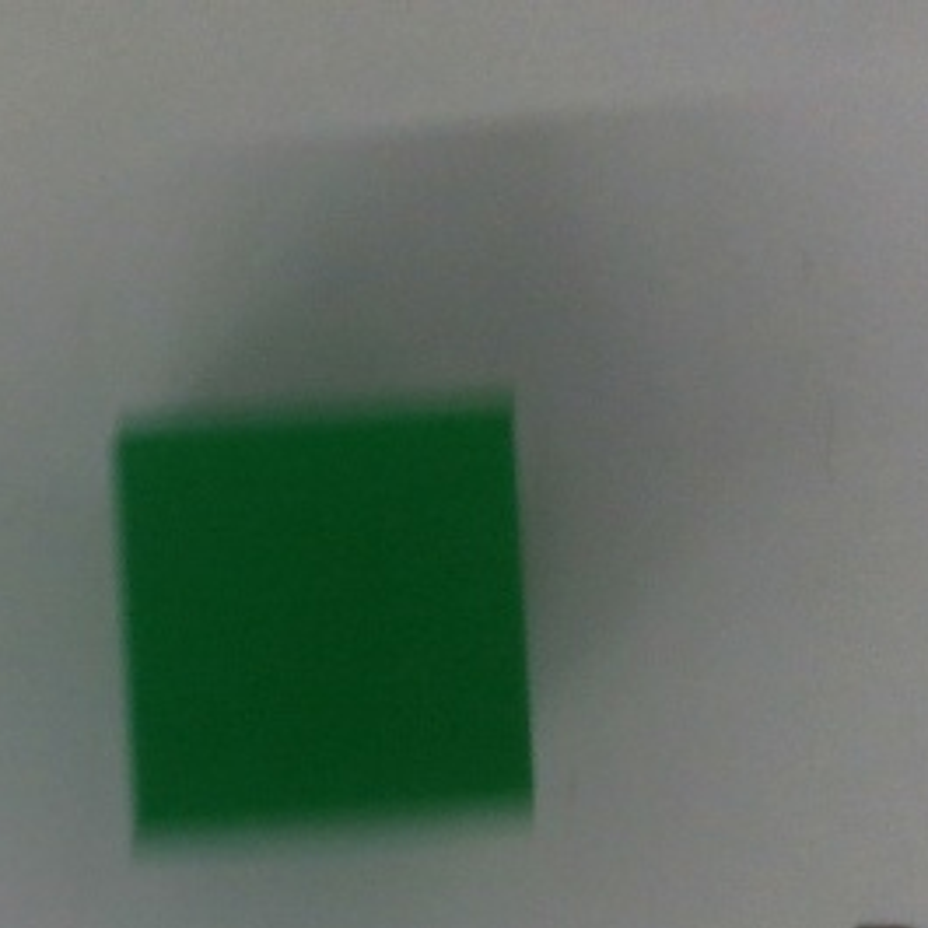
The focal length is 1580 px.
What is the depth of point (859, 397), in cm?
25.0
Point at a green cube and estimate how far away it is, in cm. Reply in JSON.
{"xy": [320, 520], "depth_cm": 18.5}
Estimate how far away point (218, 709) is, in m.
0.185
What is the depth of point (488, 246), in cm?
24.6
